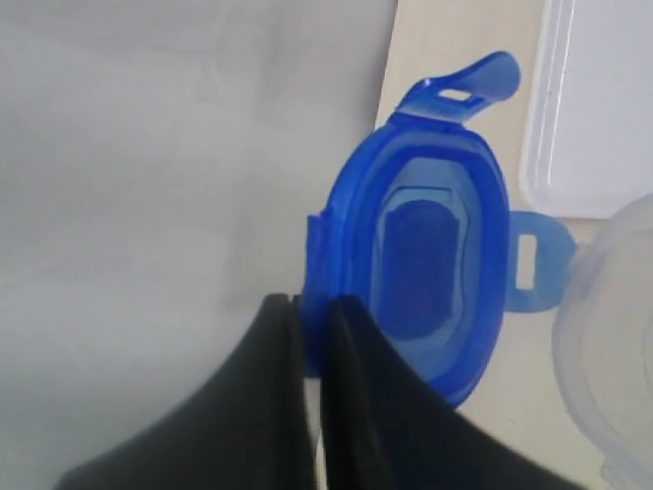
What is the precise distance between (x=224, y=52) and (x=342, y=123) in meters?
0.134

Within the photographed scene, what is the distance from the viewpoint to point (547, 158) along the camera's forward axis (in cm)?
39.4

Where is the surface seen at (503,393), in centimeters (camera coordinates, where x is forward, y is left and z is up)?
(41.0, -11.9, -9.9)

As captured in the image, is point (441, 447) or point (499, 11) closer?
point (441, 447)

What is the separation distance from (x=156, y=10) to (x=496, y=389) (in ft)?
1.291

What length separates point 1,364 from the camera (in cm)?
45.2

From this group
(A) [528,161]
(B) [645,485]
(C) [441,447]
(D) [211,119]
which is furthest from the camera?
(D) [211,119]

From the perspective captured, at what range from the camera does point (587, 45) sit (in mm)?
379

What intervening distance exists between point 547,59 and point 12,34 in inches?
15.21

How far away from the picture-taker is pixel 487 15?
466 millimetres

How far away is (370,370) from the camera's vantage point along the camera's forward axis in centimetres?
8.9

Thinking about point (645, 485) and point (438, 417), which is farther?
point (645, 485)

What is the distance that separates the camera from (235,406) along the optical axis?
77 millimetres

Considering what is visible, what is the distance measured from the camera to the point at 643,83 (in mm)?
342

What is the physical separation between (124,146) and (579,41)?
34.7 centimetres

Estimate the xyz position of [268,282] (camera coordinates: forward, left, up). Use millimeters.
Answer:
(556, 54, -35)

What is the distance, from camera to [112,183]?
1.565 feet

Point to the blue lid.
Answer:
(426, 265)
